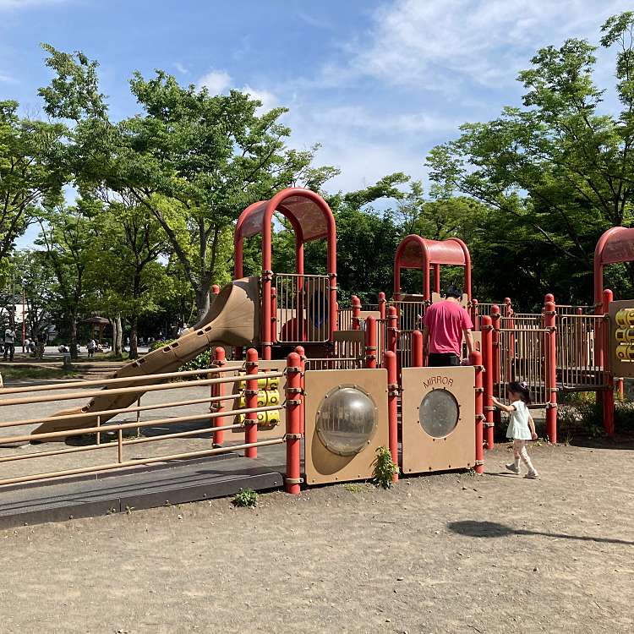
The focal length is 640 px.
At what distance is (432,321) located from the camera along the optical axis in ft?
27.6

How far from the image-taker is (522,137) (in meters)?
22.8

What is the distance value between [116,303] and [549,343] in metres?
23.8

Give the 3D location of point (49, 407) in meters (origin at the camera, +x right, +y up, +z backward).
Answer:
(-6.65, -2.26, -15.98)

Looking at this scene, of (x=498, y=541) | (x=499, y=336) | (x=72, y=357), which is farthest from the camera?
(x=72, y=357)

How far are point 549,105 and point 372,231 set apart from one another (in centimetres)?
1324

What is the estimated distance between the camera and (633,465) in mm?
8781

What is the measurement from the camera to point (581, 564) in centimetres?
481

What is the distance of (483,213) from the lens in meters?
30.0

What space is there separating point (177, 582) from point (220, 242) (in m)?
27.6

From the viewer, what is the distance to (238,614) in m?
3.88

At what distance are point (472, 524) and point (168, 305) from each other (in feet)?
169

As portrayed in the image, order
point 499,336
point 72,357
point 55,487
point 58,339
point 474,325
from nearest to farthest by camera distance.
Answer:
point 55,487, point 499,336, point 474,325, point 72,357, point 58,339

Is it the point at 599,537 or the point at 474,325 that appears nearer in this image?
the point at 599,537

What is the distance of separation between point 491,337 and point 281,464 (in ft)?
13.3

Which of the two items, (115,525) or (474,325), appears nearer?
(115,525)

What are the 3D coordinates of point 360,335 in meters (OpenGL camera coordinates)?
(0.72, -0.30, -10.67)

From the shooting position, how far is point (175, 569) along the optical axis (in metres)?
4.66

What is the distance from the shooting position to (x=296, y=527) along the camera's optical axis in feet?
19.0

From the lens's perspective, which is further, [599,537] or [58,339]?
[58,339]

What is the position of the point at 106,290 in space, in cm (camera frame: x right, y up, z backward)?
(-1079, 137, -3303)

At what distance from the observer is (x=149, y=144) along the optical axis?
21562 millimetres

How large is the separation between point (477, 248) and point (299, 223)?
1941 cm
